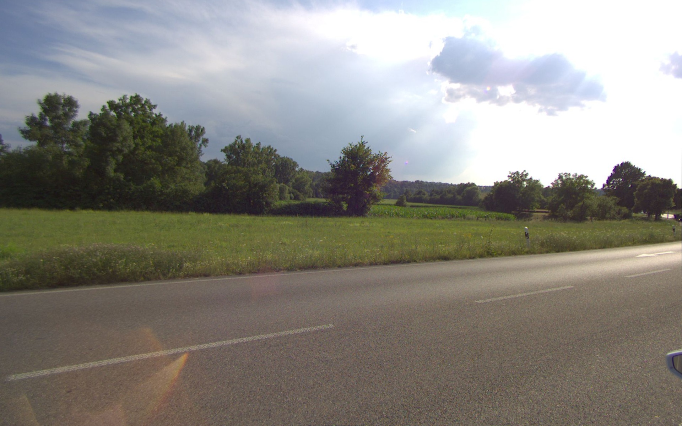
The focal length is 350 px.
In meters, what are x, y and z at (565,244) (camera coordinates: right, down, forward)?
(10.48, 1.30, 16.51)

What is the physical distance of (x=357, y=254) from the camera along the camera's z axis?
10626 millimetres

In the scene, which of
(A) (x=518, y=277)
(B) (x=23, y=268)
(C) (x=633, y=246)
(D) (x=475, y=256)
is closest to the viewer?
(B) (x=23, y=268)

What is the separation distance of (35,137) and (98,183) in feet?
35.4

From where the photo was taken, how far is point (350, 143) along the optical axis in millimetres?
43152

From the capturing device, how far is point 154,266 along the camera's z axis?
7.51m

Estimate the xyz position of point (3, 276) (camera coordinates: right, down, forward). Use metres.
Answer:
(-5.95, 1.02, 6.12)

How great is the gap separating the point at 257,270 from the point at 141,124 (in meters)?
47.8

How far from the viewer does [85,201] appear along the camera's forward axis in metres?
33.1

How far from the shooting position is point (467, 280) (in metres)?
7.74

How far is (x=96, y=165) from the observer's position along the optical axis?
37.1m

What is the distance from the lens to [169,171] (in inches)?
1605

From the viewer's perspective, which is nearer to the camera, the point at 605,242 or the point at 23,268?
the point at 23,268

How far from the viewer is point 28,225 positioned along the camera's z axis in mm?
14045

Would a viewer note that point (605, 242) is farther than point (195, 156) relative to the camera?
No

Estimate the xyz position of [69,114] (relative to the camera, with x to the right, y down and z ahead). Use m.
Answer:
(-29.67, -10.50, 37.87)

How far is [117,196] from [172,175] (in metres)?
5.55

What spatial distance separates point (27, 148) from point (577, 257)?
43.0 m

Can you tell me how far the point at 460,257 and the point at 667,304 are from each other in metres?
5.82

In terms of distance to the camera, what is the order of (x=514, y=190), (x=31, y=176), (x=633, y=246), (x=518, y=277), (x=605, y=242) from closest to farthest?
(x=518, y=277), (x=633, y=246), (x=605, y=242), (x=31, y=176), (x=514, y=190)

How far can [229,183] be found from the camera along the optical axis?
37.8 metres

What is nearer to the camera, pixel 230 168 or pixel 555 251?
pixel 555 251

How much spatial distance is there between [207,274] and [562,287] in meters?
7.51
